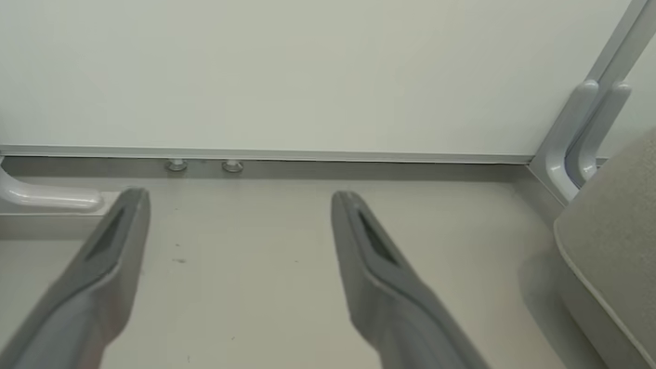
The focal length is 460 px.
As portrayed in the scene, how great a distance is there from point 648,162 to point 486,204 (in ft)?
1.098

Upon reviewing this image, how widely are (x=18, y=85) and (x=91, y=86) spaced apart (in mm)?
101

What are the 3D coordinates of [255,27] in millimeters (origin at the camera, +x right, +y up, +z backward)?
(-95, 213, -603)

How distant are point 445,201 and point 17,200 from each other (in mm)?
705

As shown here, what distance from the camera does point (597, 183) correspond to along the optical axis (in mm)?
633

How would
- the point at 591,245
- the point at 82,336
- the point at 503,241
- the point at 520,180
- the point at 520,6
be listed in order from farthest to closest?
the point at 520,180
the point at 503,241
the point at 520,6
the point at 591,245
the point at 82,336

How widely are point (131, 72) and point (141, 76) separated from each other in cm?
1.5

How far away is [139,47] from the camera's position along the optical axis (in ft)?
1.877

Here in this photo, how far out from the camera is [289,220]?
748mm

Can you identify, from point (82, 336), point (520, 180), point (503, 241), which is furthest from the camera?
point (520, 180)

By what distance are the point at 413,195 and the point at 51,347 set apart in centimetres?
83.5

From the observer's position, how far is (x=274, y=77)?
0.663m

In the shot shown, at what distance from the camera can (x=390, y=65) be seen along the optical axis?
70.5 cm

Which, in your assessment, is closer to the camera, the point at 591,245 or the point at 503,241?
the point at 591,245

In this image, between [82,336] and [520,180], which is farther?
[520,180]

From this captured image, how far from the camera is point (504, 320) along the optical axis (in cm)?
70.0

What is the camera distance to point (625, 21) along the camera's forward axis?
30.41 inches

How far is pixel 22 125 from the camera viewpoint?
0.589 meters

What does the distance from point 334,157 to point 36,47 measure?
49.1 cm

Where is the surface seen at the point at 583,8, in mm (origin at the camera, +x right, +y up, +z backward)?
(365, 255, -733)

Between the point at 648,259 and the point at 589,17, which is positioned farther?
the point at 589,17

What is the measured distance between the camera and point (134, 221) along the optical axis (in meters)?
0.090

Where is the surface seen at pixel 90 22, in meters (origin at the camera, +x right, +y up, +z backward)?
(-0.301, 0.210, -0.531)
